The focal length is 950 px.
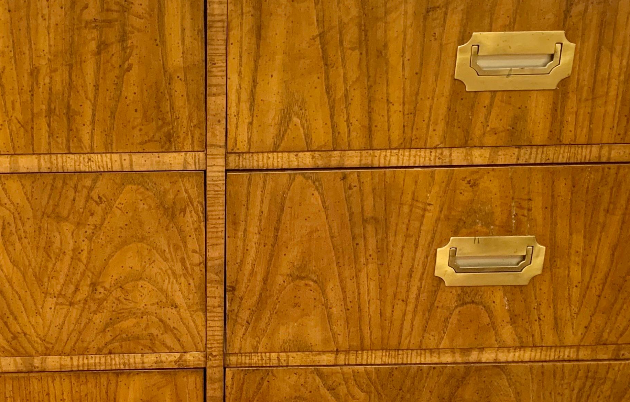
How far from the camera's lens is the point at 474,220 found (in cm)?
97

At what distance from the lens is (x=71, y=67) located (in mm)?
849

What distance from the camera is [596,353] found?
1.05 metres

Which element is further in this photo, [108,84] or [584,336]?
[584,336]

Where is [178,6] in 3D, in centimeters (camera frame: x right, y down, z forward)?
(-12, -17, 84)

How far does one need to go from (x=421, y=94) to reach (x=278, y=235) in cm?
19

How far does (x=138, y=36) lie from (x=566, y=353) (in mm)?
561

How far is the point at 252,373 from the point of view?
1.00m

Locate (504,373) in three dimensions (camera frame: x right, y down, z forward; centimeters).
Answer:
(20, 19, 105)

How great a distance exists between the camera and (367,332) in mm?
1000

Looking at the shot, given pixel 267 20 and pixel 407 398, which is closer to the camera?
pixel 267 20

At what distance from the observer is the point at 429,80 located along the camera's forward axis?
2.96 feet

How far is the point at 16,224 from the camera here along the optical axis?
902 millimetres

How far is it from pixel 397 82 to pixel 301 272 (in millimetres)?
210

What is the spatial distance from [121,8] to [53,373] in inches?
15.4

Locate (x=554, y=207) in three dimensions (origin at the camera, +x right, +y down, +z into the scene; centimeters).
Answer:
(23, 1, 97)

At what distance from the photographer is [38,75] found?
847 mm

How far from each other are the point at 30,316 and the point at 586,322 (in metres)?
0.58

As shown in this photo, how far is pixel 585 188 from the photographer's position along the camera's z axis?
3.18ft

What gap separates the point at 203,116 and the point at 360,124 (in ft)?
0.49
